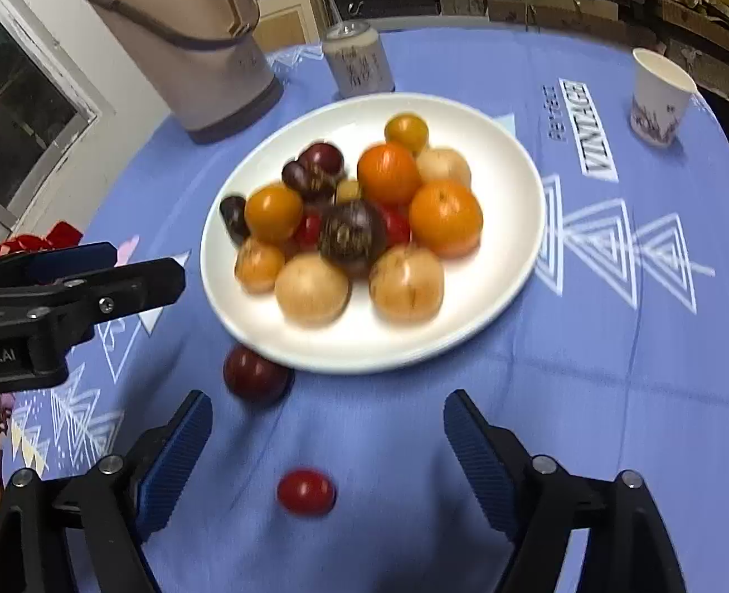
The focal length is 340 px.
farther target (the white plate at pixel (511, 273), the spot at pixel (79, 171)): spot at pixel (79, 171)
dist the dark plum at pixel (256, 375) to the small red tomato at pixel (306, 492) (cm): 7.3
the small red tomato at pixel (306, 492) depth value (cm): 16.1
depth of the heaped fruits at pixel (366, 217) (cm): 18.7
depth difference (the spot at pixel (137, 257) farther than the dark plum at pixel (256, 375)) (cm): 14.0
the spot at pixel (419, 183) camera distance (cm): 21.1
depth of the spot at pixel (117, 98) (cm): 92.4
